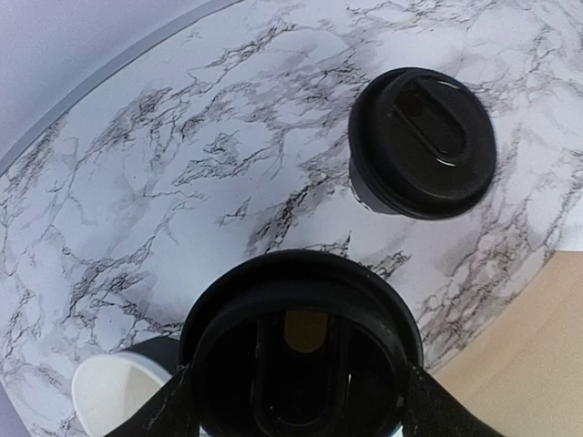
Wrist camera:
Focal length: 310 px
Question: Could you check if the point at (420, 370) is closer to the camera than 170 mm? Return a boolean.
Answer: true

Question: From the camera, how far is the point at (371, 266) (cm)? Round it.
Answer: About 26 cm.

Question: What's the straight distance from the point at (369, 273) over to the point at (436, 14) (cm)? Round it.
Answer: Straight line: 34 cm.

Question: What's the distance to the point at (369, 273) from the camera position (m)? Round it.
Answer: Maybe 0.10 m.

